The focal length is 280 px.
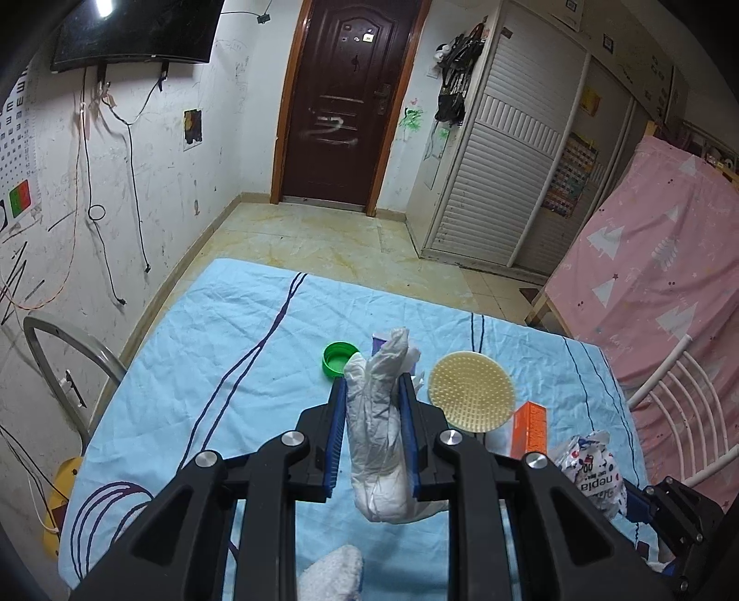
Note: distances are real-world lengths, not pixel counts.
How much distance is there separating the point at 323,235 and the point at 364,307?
69.36 inches

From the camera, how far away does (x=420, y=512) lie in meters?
0.089

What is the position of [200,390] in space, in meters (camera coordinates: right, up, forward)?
(-0.132, -0.058, 0.187)

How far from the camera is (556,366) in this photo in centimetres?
29.4

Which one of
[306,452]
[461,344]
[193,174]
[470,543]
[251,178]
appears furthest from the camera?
[251,178]

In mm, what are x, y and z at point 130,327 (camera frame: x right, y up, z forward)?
(-1016, -52, 880)

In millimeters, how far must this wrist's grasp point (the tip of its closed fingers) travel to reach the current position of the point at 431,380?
119

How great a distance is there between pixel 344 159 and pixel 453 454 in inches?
93.58

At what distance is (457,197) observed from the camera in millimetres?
1670

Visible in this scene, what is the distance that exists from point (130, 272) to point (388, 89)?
2.066 m

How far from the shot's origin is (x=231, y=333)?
0.234 meters

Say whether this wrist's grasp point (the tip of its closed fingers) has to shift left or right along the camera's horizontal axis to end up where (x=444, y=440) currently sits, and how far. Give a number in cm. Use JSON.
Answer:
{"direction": "right", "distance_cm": 2.2}

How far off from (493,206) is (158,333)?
1.980 metres

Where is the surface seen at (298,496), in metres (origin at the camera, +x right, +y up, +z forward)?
(-0.020, -0.050, 0.065)

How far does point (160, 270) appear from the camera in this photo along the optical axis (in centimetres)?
110.3

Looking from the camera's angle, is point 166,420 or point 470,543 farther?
point 166,420

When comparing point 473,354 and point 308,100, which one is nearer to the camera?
point 473,354

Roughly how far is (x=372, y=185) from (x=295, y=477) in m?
2.408

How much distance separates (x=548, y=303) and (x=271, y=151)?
2.280 meters

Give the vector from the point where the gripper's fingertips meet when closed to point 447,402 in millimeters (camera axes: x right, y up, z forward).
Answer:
(64, -38, 93)

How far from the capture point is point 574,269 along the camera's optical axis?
1.306 metres

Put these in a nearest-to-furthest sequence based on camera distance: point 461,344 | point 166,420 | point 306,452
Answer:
point 306,452, point 166,420, point 461,344

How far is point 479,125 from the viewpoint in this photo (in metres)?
1.329

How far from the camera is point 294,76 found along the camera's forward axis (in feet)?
4.851

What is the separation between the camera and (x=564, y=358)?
31.0cm

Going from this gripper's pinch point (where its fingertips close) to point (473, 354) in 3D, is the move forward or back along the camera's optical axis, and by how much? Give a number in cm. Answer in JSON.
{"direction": "forward", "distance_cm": 9.4}

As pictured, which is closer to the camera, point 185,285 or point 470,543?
point 470,543
